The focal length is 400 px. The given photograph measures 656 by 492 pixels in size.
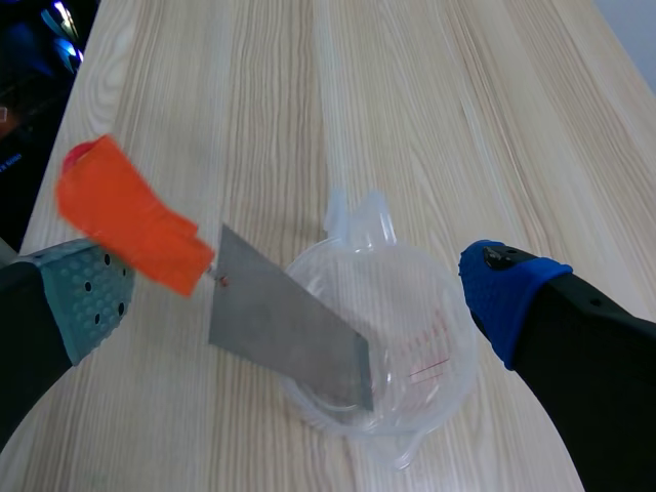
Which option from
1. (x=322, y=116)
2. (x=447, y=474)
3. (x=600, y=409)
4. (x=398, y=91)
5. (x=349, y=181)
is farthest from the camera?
(x=398, y=91)

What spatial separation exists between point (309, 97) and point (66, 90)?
0.870 m

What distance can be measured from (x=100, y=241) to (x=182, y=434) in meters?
0.165

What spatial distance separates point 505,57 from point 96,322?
0.480 meters

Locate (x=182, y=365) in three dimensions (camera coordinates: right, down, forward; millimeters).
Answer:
(-88, 71, 233)

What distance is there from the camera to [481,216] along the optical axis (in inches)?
12.82

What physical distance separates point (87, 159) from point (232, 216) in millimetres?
197

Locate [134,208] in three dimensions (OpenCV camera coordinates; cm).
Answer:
(-4.9, -0.9, 9.8)

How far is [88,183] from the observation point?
0.294ft

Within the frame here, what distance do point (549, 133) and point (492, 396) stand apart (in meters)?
0.270

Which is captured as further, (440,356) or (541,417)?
(541,417)

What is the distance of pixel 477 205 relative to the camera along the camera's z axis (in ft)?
1.084

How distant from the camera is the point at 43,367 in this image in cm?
8.4

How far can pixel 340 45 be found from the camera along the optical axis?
400mm

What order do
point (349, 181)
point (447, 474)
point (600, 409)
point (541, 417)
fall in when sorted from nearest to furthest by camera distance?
point (600, 409) < point (447, 474) < point (541, 417) < point (349, 181)

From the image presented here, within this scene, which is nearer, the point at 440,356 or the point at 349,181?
the point at 440,356

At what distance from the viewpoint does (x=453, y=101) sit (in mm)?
389

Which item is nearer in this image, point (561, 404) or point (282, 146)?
point (561, 404)

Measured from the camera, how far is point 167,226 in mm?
103

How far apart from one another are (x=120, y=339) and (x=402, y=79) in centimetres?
33.0

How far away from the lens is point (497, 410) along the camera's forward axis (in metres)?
0.253

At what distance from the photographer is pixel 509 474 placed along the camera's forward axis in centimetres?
23.6

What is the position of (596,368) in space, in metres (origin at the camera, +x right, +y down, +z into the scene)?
(0.047, 0.022, 0.071)
